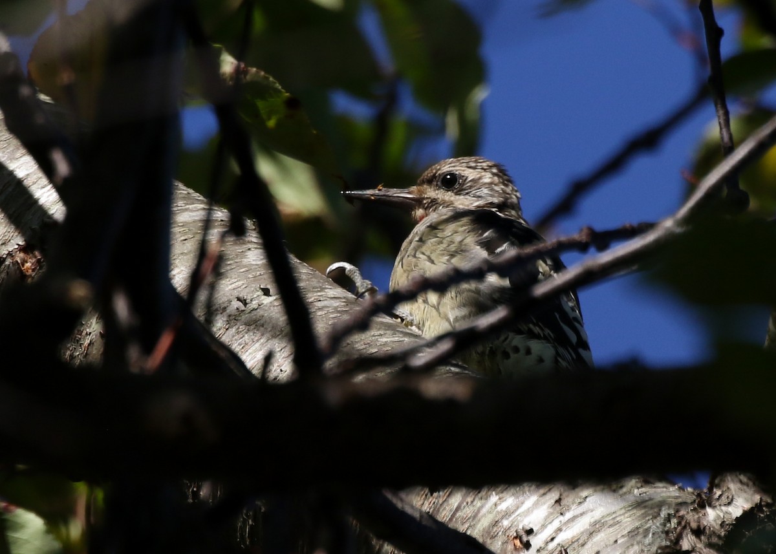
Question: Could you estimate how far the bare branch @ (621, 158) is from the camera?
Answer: 46.9 cm.

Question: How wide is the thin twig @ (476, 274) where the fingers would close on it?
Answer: 0.5 cm.

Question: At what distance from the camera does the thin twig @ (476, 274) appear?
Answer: 42.0 cm.

